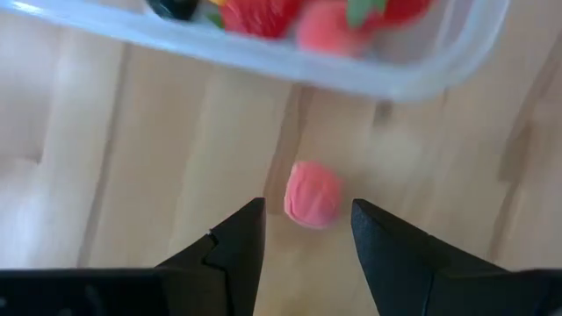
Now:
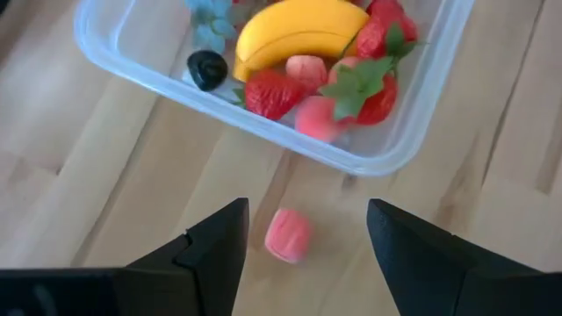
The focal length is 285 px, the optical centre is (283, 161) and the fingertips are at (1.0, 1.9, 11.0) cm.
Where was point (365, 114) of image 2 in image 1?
[395, 6]
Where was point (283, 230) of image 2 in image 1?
[303, 192]
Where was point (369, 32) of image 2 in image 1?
out of view
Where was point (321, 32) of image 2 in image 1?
out of view
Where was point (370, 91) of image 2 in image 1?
out of view
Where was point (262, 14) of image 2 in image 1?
out of view
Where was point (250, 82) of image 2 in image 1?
[227, 2]
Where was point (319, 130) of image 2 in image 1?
[332, 48]
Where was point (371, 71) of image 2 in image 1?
out of view
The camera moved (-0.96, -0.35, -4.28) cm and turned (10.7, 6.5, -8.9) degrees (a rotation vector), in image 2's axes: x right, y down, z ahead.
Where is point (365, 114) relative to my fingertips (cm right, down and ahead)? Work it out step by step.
Same point in image 1: (395, 6)
Lens distortion: small
Corrected for the turn = (395, 6) rotated by (-10.7, -6.5, 8.9) degrees = (369, 88)
Shift in y = 88 - 114 = -26 px
Pixels from centre = 88 - 161 = -73 px
Depth = (focal length × move down - pixels from centre × move ahead) / shift = (285 × (-0.35) - (-73) × (-4.28)) / (-26) = (-99.75 - 312.44) / (-26) = -412.19 / (-26) = 15.9 cm
Right of the camera = (x - centre x) × depth / focal length = (365 - 283) × 15.9 / 285 = 4.6 cm
Down from the camera = (y - centre y) × depth / focal length = (114 - 161) × 15.9 / 285 = -2.6 cm
From the fingertips = (right, down, depth) - fingertips = (4.6, -2.6, 15.9) - (1.0, 1.9, 11.0) = (3.6, -4.5, 4.9) cm
Would closing now pinch that exact spot? no
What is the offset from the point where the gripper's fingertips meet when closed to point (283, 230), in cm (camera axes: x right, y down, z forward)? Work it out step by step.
Same point in image 1: (303, 192)
Lens distortion: small
Corrected for the turn = (303, 192) rotated by (-10.7, -6.5, 8.9) degrees = (261, 248)
Shift in x = 261 - 283 = -22 px
Pixels from centre = 261 - 283 = -22 px
Depth = (focal length × move right - pixels from centre × move ahead) / shift = (285 × (-0.96) - (-22) × (-4.28)) / (-22) = (-273.6 - 94.16) / (-22) = -367.76 / (-22) = 16.7 cm
Right of the camera = (x - centre x) × depth / focal length = (283 - 283) × 16.7 / 285 = 0.0 cm
Down from the camera = (y - centre y) × depth / focal length = (230 - 161) × 16.7 / 285 = 4.0 cm
From the fingertips = (right, down, depth) - fingertips = (0.0, 4.0, 16.7) - (1.0, 1.9, 11.0) = (-1.0, 2.1, 5.7) cm
Would closing now pinch that exact spot? no
